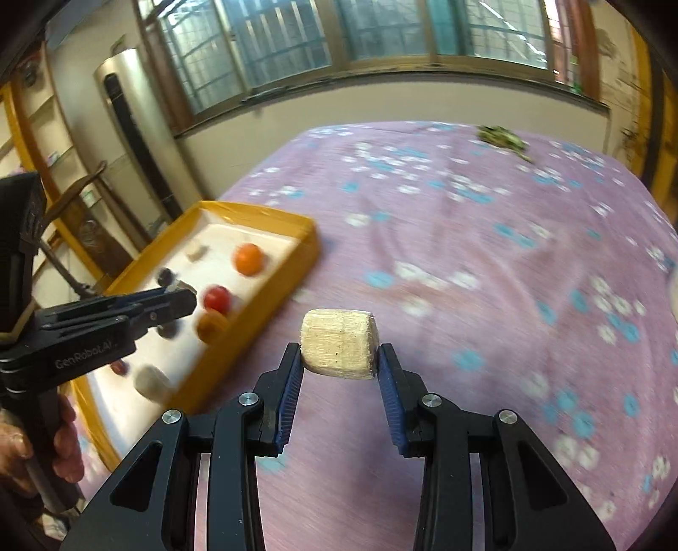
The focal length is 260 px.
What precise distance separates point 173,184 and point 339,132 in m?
1.539

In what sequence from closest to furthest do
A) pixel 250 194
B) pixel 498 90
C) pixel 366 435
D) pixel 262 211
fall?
pixel 366 435, pixel 262 211, pixel 250 194, pixel 498 90

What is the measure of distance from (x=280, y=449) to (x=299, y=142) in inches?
24.98

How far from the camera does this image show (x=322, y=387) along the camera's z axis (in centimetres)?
17.7

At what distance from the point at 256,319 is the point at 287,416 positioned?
138 mm

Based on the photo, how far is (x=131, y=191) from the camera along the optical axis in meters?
1.372

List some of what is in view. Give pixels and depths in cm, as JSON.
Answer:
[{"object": "pale beige barrel-shaped fruit", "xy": [339, 347], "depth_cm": 10.8}, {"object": "tray", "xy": [292, 279], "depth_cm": 23.7}, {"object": "purple flowered cloth", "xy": [466, 254], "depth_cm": 22.6}]

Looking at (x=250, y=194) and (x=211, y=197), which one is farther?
(x=211, y=197)

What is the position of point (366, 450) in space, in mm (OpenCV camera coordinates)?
(19, 106, 140)

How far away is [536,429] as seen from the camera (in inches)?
4.43

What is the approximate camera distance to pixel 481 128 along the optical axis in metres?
0.430

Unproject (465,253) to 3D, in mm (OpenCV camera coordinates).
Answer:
(123, -28, 227)

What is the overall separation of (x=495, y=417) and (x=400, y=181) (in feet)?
1.113

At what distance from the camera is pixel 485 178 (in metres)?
0.311

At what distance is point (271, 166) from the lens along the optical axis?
49.2 cm

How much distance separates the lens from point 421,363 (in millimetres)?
172

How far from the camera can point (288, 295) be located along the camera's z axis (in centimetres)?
23.8

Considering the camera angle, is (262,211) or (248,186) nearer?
(262,211)
